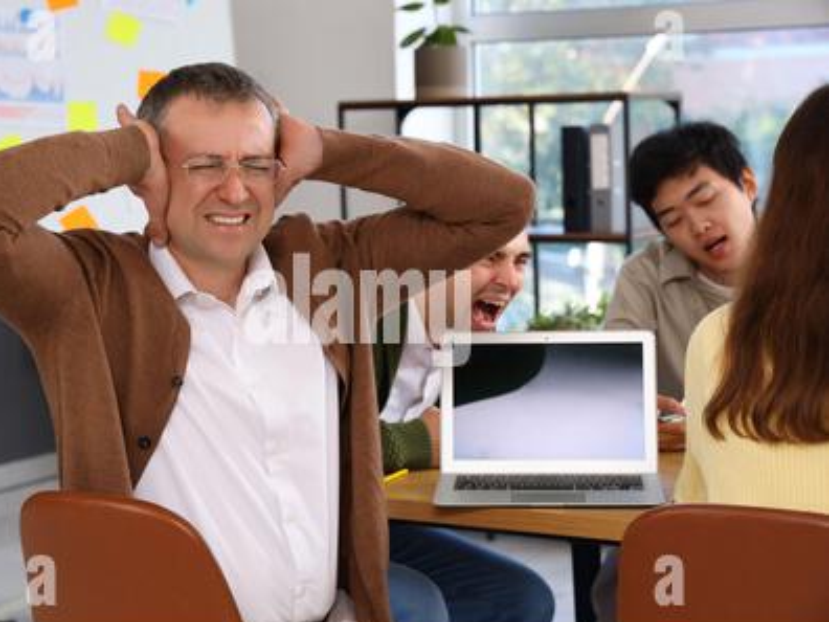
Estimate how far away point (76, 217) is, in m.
3.20
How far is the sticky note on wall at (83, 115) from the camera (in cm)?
328.1
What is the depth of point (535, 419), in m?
2.24
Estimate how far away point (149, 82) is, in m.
3.43
